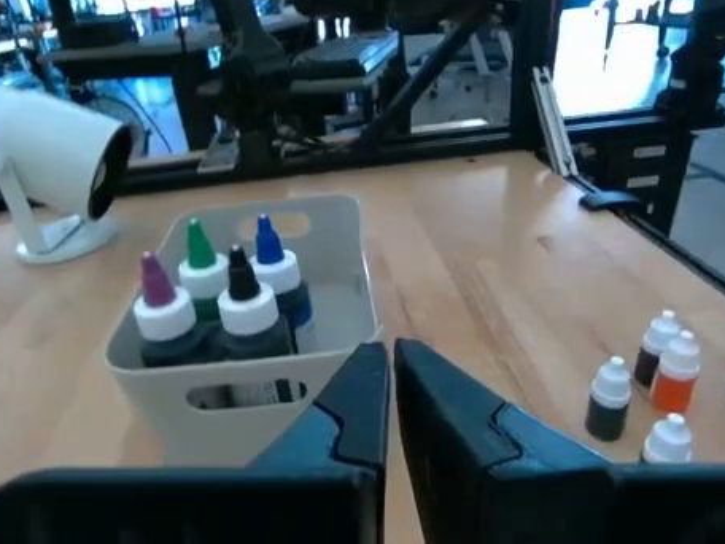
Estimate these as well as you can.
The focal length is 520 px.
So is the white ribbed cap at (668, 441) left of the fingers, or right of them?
Right.
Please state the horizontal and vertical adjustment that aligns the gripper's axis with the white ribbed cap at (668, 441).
Right by 0.133 meters, then down by 0.092 meters.
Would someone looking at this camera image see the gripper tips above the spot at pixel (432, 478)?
Yes.
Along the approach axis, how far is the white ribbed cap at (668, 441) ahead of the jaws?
0.085 meters.
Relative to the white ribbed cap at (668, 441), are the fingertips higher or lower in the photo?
Higher.
